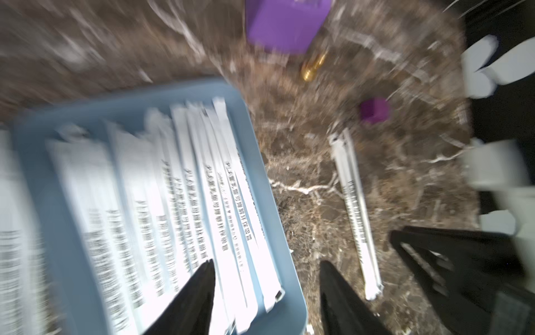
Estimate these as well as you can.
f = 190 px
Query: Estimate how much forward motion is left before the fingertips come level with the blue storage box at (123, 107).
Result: 116 mm
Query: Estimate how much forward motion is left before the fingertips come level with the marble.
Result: 154 mm
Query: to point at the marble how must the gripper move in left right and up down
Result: Left 183 mm, up 98 mm
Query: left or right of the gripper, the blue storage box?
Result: Left
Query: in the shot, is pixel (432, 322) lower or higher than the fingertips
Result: Lower
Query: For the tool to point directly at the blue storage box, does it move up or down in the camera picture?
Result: Up
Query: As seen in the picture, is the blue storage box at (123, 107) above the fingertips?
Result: Yes
